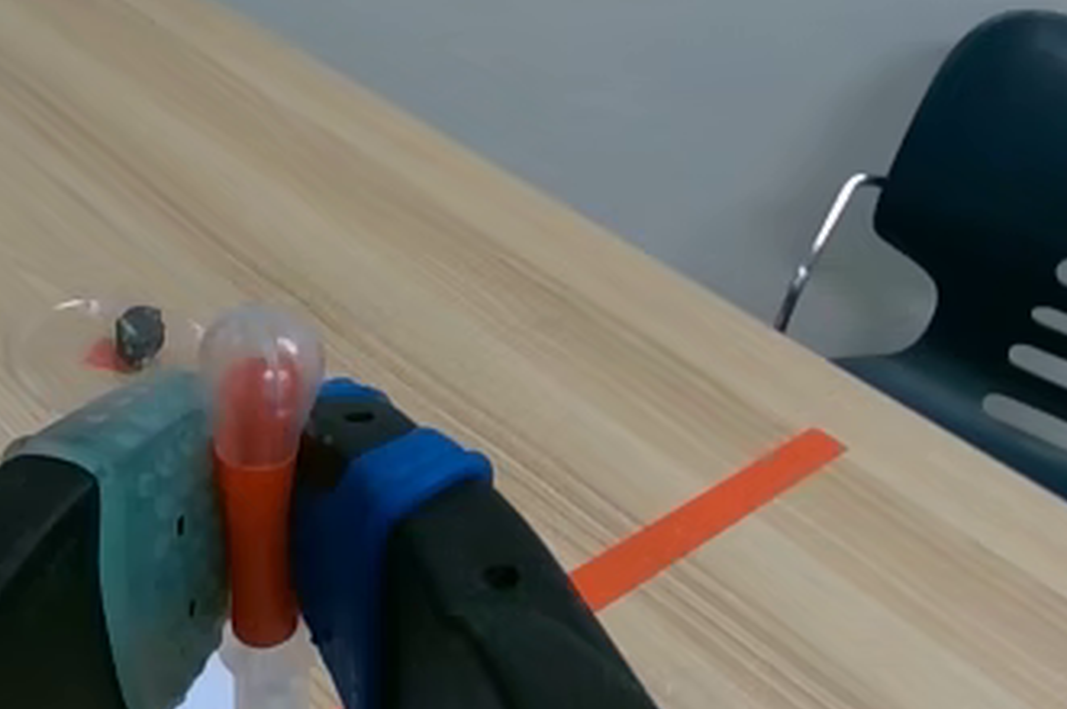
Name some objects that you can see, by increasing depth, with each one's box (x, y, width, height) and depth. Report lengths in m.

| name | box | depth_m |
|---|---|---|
| dark brown rock | [113, 306, 55, 65] | 0.533 |
| clear petri dish | [6, 296, 197, 126] | 0.542 |

